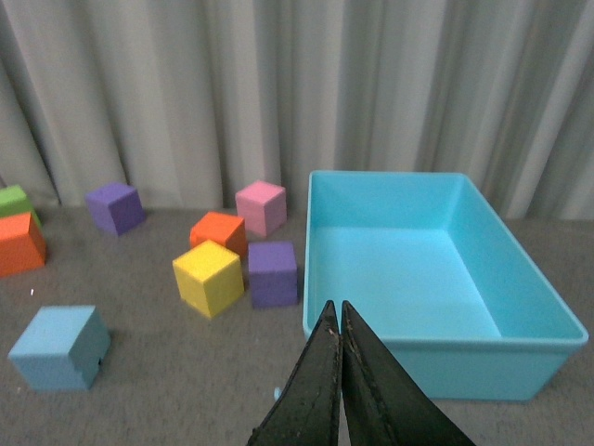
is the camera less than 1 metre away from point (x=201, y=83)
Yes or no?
yes
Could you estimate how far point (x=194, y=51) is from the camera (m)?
around 0.552 metres
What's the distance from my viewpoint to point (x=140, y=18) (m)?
around 0.515 metres
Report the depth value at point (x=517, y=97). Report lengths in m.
around 0.588 metres
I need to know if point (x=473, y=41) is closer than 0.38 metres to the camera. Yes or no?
no
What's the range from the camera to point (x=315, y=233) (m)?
around 0.610 metres
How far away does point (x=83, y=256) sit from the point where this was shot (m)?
around 0.561 metres
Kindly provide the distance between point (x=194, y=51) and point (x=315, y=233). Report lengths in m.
around 0.335 metres
